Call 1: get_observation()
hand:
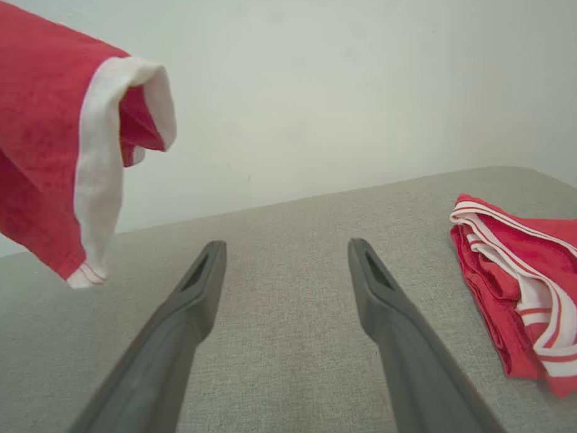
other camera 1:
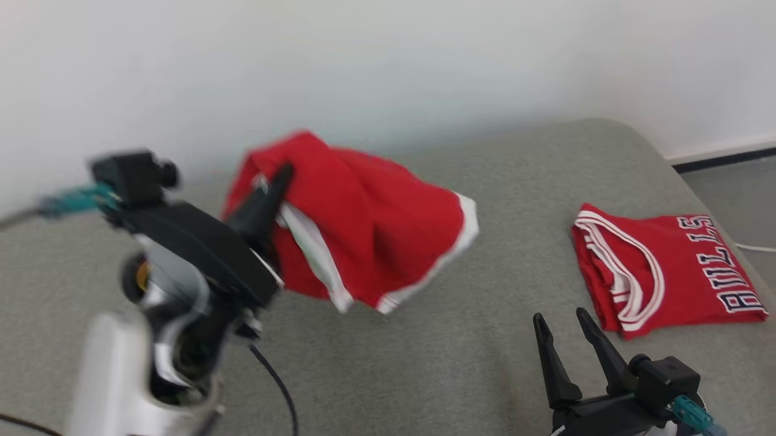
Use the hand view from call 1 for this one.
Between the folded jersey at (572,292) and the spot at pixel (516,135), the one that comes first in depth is the folded jersey at (572,292).
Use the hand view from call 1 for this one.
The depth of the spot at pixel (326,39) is 535 millimetres.
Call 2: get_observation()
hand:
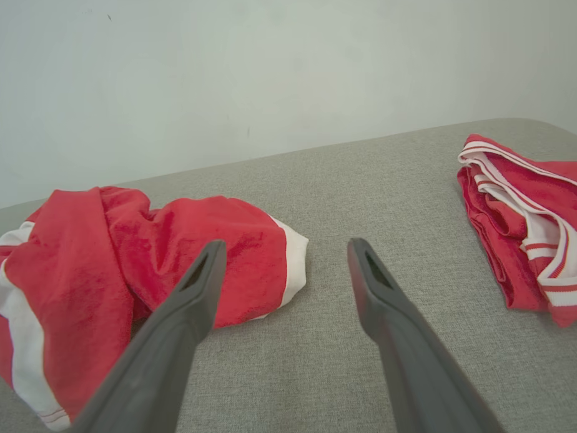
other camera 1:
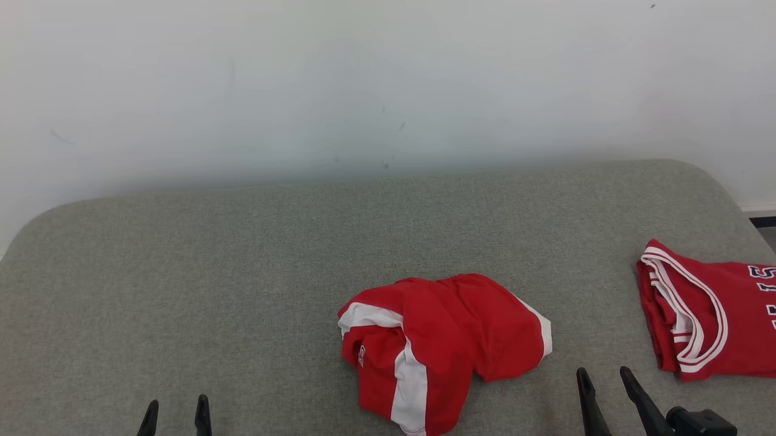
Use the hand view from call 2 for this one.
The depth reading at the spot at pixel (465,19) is 508 millimetres.
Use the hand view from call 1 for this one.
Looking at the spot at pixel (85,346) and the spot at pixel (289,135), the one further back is the spot at pixel (289,135).
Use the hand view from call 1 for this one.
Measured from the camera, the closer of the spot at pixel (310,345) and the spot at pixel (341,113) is the spot at pixel (310,345).
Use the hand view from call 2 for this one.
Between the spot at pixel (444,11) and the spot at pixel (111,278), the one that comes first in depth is the spot at pixel (111,278).
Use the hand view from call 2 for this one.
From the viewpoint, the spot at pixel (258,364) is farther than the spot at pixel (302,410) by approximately 25 millimetres.
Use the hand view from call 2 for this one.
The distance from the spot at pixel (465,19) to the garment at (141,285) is 625 millimetres.
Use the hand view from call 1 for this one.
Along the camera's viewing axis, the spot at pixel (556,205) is 331 millimetres out.
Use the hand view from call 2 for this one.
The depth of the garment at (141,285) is 187 millimetres.
